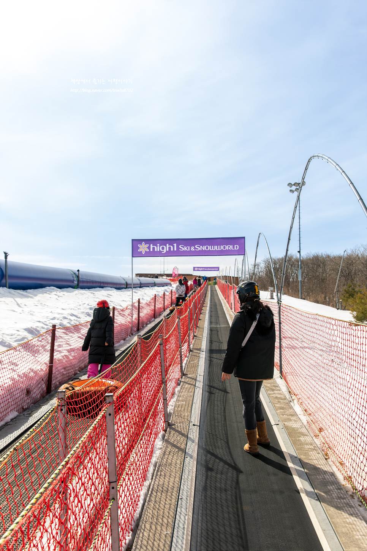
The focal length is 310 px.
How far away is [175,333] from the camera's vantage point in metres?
7.27

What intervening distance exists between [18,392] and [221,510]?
432 centimetres

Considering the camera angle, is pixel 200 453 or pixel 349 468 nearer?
pixel 349 468

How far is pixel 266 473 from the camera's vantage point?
3.28 m

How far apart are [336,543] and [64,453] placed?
219 centimetres

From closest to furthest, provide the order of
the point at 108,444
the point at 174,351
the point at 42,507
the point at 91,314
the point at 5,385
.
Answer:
the point at 42,507, the point at 108,444, the point at 5,385, the point at 174,351, the point at 91,314

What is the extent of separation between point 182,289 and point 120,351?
8542 mm

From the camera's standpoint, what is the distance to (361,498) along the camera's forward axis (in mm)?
2832

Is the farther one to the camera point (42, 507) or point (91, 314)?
point (91, 314)

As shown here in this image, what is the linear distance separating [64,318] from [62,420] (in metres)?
10.3

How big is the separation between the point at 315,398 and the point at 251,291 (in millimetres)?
2025

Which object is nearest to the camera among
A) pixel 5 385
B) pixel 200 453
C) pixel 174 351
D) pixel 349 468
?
pixel 349 468

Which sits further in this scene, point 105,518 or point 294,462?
point 294,462

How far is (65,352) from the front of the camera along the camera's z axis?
7.57m

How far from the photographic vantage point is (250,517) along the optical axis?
8.77ft

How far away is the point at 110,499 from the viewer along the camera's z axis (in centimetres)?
205

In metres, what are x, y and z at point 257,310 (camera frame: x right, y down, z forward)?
(0.84, 0.40, 3.52)

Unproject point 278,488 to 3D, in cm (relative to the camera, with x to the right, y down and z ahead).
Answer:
(93, 208, 303)

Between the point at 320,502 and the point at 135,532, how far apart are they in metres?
1.67

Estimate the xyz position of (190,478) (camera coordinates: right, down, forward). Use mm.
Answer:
(72, 2079, 3160)

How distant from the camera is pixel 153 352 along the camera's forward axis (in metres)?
4.28

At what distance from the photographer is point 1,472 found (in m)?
3.74

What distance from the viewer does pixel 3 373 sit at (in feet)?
18.2
